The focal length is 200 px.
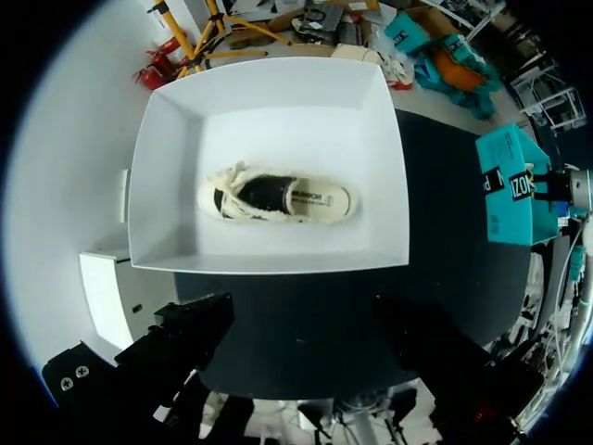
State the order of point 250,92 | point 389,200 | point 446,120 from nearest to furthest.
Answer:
point 389,200 < point 250,92 < point 446,120

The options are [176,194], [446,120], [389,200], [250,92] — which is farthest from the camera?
[446,120]

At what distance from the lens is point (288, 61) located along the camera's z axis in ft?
0.687

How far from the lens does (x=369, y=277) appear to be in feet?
1.136

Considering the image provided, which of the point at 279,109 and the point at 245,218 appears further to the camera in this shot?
the point at 279,109

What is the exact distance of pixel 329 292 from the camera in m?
0.345

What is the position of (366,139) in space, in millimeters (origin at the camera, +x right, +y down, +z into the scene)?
(117, -162, 320)

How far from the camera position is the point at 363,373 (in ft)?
1.142

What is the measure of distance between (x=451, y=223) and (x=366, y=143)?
0.265m

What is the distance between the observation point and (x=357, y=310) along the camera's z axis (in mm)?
346

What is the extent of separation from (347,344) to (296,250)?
0.742 ft

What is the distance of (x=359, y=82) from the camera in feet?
0.822

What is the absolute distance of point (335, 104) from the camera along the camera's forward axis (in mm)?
329

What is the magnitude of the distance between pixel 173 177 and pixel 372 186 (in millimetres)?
371

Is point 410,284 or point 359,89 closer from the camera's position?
point 359,89

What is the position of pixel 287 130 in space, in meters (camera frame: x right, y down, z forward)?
(-0.028, -0.185, 0.338)

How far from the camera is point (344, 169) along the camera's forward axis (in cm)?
34.1

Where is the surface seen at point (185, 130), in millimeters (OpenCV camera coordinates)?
(-250, -209, 327)

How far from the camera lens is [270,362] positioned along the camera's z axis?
1.132ft

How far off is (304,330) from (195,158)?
40.6cm

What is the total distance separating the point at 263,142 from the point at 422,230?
0.357 metres

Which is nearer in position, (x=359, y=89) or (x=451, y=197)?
(x=359, y=89)

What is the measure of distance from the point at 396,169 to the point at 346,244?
16.5 centimetres
